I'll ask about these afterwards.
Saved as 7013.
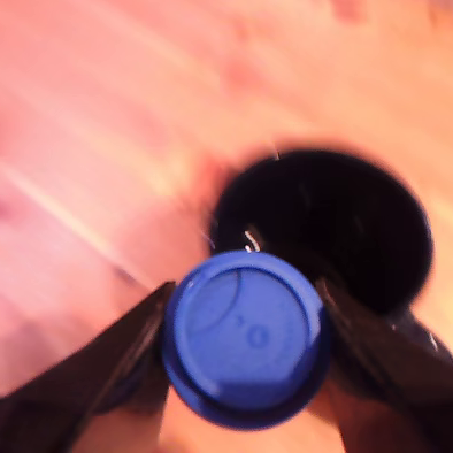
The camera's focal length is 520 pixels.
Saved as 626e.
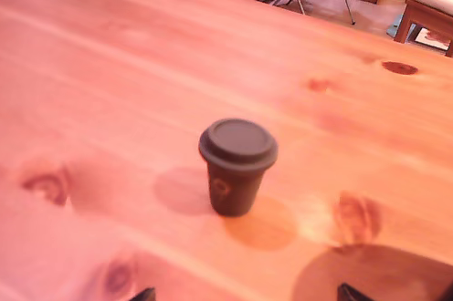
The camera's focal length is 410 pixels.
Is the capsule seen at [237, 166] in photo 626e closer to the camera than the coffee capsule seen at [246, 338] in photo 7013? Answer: no
